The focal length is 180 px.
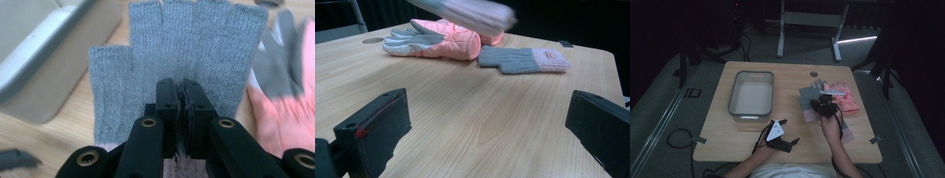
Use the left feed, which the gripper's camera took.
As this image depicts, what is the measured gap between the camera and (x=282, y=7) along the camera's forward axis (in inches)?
12.14

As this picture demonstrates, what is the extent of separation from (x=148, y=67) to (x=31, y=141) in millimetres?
222

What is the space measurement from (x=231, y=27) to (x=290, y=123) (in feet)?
0.398

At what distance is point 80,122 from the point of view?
0.250m

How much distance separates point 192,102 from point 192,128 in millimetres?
12

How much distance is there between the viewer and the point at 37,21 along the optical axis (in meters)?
0.374

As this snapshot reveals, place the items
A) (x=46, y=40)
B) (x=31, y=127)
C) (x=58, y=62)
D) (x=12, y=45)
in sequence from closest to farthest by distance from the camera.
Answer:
(x=46, y=40) < (x=58, y=62) < (x=31, y=127) < (x=12, y=45)

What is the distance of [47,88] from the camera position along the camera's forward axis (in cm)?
23.0

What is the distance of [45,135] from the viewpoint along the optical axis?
0.813 feet

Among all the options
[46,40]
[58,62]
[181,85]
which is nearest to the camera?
[181,85]

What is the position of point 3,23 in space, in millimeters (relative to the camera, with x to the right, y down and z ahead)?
(-274, -117, 321)

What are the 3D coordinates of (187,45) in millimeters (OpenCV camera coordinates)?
(19, -28, 118)

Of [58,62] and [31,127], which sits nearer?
[58,62]

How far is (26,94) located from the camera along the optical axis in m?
0.206

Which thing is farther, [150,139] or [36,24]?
[36,24]

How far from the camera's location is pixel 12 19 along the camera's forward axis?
0.334 meters

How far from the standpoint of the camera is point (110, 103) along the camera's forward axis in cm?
12.5

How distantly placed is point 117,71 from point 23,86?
0.137 m

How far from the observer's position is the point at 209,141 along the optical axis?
0.074 meters

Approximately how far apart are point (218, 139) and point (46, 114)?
0.249 metres

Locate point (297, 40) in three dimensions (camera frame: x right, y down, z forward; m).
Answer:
(0.165, -0.058, 0.214)

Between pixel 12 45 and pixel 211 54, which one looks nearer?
pixel 211 54
